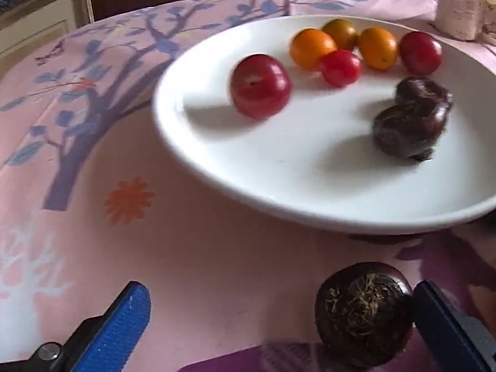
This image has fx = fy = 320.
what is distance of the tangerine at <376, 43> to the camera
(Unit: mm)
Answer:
Maybe 229 mm.
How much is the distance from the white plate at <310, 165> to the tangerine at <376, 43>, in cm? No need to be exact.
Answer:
~13 cm
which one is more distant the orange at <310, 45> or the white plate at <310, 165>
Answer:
The orange is further away.
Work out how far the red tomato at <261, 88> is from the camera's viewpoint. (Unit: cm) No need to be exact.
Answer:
About 18 cm from the camera.
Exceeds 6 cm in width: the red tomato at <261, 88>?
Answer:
No
